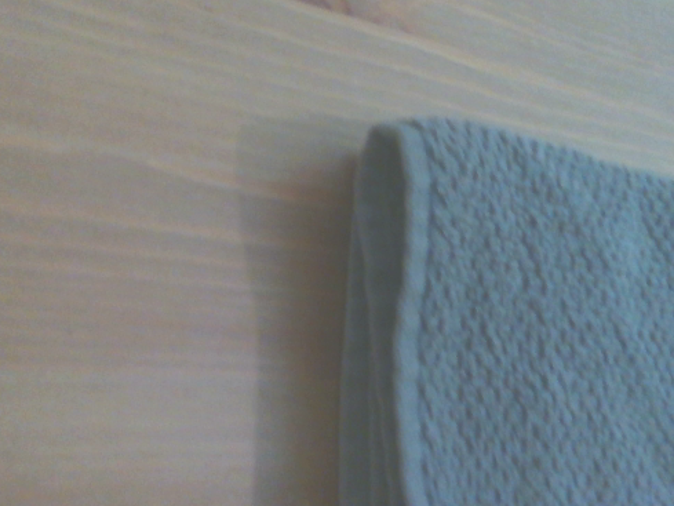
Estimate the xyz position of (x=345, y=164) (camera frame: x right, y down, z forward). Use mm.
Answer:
(2, -23, 216)

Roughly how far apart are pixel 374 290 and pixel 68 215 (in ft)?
0.23

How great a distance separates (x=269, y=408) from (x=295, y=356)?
14 millimetres

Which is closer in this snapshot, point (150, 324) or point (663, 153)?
point (150, 324)

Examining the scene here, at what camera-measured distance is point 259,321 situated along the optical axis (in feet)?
0.64

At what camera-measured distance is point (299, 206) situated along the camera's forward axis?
0.677 feet

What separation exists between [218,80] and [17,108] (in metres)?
0.05

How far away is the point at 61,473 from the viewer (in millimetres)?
163

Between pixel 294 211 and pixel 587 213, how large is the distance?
8.0 cm

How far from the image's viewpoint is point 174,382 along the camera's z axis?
7.07 inches

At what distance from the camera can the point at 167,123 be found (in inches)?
7.52

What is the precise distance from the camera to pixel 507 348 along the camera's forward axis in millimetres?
204

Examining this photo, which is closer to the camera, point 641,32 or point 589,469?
point 589,469

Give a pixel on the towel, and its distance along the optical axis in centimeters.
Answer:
[550, 372], 21.1 centimeters

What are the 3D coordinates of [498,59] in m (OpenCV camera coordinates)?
(0.048, -0.058, 0.255)

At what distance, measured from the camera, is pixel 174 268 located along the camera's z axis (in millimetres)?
185

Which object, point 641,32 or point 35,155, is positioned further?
point 641,32

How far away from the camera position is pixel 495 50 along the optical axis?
0.26 metres
